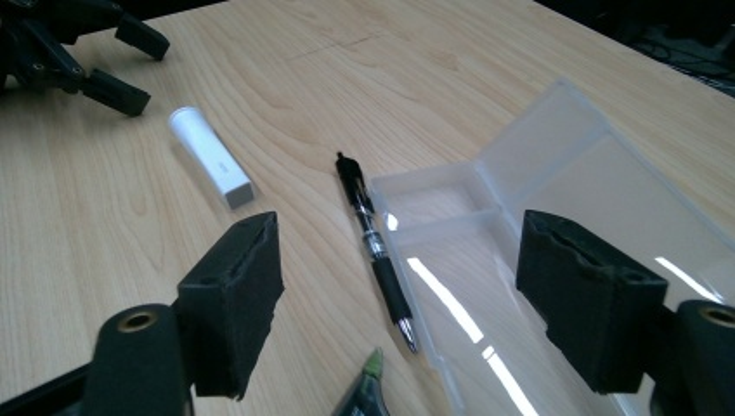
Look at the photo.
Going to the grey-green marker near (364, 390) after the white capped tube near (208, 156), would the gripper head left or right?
right
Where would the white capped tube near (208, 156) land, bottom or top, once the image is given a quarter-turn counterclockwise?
bottom
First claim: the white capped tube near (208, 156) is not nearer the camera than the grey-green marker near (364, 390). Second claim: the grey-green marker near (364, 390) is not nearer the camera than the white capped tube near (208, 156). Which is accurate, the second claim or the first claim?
the first claim
